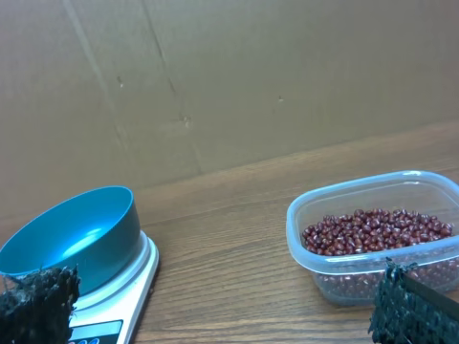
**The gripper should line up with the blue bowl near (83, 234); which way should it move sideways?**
Left

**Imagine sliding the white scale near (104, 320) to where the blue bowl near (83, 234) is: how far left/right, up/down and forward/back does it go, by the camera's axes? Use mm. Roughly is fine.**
Left 79 millimetres, up 67 millimetres and forward 122 millimetres

